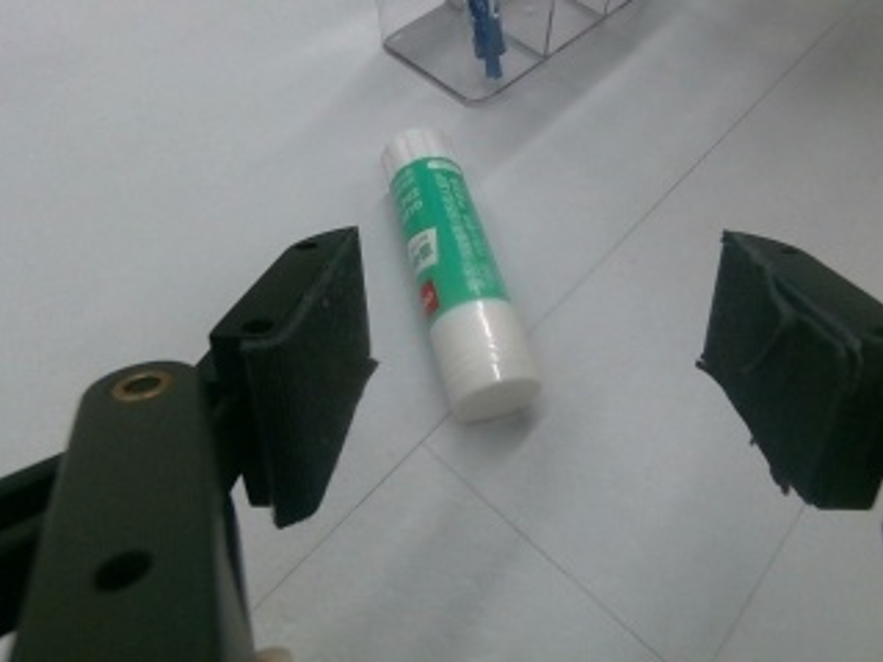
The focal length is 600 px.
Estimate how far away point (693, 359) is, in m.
0.19
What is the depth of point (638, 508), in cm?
16.3
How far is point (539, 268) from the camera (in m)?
0.20
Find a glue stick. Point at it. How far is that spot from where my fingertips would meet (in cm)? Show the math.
Where the fingertips would meet: pixel (525, 305), depth ≈ 10.8 cm
Glue stick: pixel (484, 359), depth ≈ 15.7 cm
Ahead = object depth − fingertip depth = 15.7 − 10.8 = 4.9 cm
Right of the fingertips ≈ -0.9 cm
Down from the fingertips ≈ 1.2 cm
Distance = √(ahead² + right² + down²) = √(4.9² + (-0.9)² + 1.2²) = 5.1 cm
